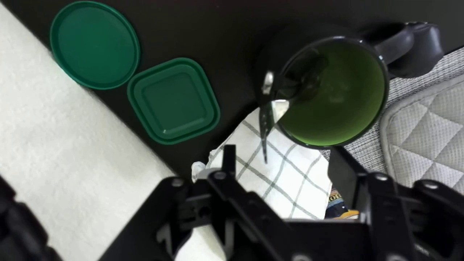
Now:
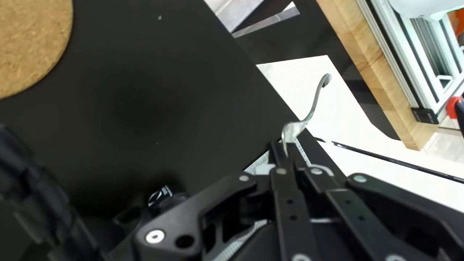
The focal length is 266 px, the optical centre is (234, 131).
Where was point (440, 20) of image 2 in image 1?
out of view
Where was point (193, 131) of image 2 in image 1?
out of view
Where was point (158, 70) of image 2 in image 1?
out of view
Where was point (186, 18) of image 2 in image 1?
out of view
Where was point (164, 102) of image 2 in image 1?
out of view
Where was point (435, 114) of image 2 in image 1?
out of view
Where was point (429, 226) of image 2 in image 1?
on the gripper
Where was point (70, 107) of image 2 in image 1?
out of view
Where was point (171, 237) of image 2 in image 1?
on the gripper
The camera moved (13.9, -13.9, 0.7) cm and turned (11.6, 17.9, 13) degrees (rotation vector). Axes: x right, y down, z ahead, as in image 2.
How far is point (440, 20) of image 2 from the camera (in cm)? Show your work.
Same point in image 1: out of view, so can't triangulate
Depth by eye: about 43.1 cm
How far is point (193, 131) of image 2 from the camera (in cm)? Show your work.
Same point in image 1: out of view, so can't triangulate
Depth by eye: about 32.9 cm
